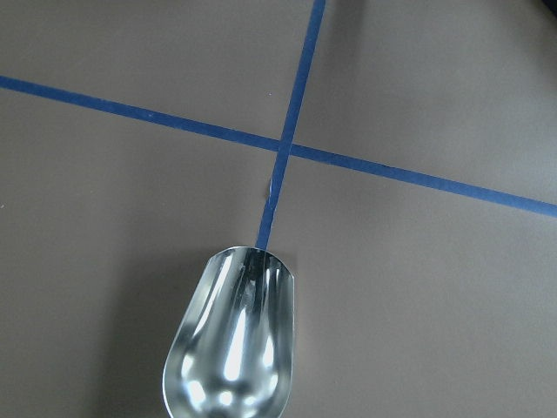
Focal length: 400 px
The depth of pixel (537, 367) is 34.3 centimeters.
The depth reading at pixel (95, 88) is 34.4 centimeters.
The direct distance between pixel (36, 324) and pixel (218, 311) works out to 16.2 centimeters.
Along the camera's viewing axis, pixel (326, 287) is 34.3 centimeters out.
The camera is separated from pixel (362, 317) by 34.3 centimeters.
